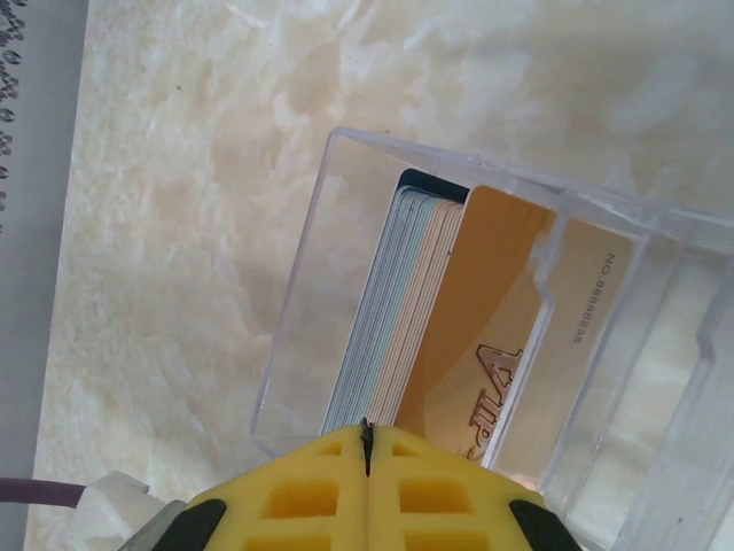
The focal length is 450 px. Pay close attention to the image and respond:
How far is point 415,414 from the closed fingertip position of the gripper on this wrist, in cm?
2.1

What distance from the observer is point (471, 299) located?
0.10 metres

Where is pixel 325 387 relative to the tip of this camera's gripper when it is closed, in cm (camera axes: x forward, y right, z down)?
(11.9, -2.0, 1.5)

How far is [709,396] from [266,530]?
12.5cm

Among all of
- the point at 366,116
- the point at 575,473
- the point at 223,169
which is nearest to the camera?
the point at 575,473

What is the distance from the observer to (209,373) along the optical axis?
275 mm

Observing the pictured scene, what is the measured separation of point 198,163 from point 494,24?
0.670ft

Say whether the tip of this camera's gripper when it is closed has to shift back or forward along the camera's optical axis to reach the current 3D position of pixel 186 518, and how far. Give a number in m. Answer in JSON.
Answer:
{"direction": "back", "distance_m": 0.034}

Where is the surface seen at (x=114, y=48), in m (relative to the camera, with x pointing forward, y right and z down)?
(0.398, -0.226, -0.206)

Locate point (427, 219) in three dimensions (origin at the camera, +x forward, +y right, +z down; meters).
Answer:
(0.111, 0.015, -0.015)

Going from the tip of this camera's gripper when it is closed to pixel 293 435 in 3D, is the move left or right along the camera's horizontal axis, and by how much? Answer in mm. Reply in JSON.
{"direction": "left", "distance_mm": 38}

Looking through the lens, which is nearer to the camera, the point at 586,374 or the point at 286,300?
the point at 586,374

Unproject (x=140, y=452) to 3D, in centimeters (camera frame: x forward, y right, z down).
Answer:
(32.6, -16.5, 12.6)

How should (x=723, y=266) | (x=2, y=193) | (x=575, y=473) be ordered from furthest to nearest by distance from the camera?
(x=2, y=193), (x=575, y=473), (x=723, y=266)

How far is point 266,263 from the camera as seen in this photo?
24.5 cm

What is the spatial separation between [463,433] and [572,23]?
0.14m

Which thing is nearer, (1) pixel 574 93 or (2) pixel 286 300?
(1) pixel 574 93

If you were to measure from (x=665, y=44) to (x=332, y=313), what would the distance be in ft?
0.52

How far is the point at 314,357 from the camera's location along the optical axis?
8.60 inches

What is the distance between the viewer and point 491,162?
16.2cm

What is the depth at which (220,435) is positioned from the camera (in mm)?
265

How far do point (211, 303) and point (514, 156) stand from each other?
0.648ft

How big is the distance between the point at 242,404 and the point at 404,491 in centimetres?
20.2

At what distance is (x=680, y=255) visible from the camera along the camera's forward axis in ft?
0.42

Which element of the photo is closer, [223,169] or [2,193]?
[223,169]

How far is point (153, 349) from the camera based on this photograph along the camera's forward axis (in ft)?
1.06

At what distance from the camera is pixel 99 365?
0.38 m
